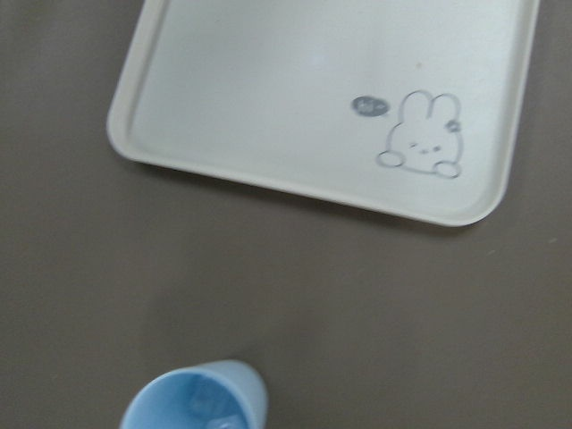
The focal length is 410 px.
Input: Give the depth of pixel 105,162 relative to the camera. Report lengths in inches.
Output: 13
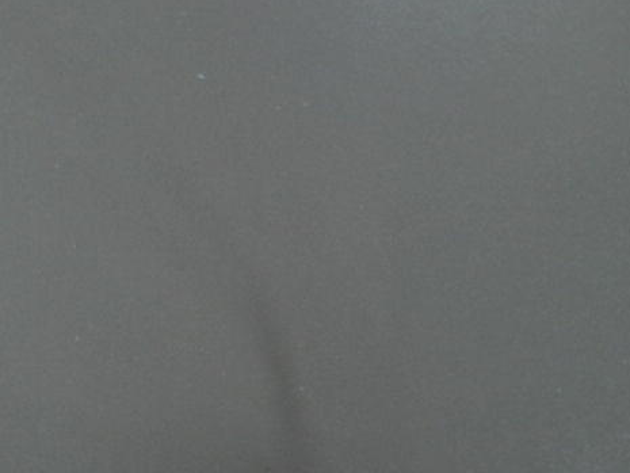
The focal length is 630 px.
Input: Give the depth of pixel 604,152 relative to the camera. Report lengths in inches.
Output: 7
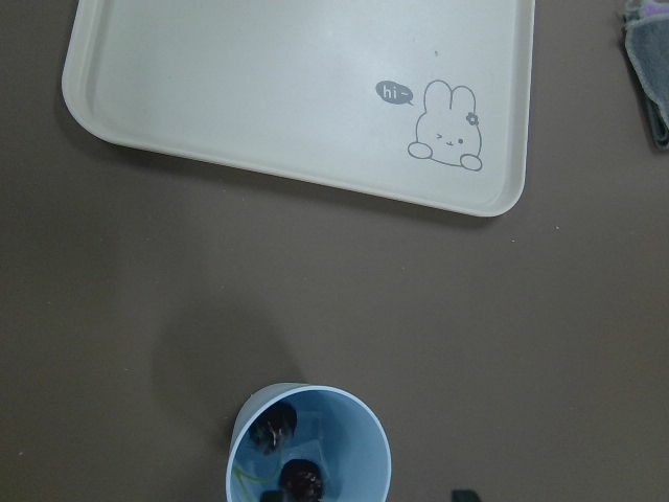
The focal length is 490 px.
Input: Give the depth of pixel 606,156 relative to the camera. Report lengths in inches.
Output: 16
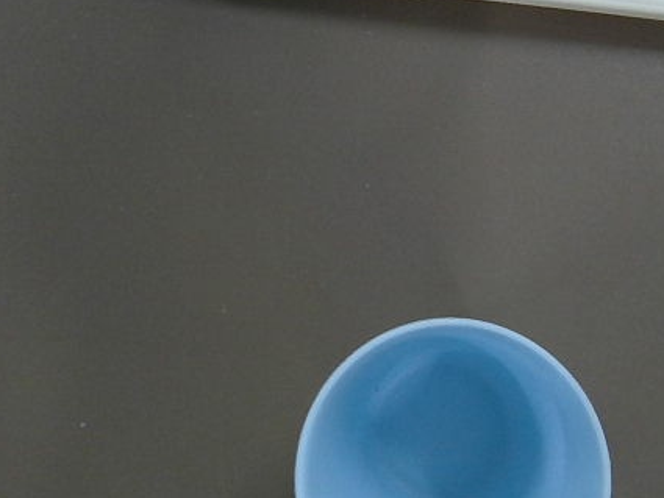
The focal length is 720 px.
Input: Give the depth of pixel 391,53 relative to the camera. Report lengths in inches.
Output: 11
